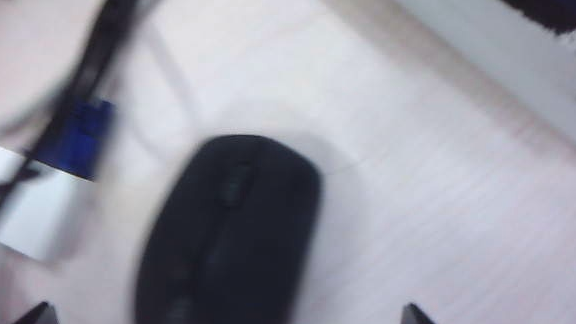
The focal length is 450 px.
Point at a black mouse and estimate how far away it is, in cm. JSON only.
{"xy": [220, 269], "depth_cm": 15.4}
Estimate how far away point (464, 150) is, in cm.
17.4
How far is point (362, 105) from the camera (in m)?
0.191
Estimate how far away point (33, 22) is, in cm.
25.7
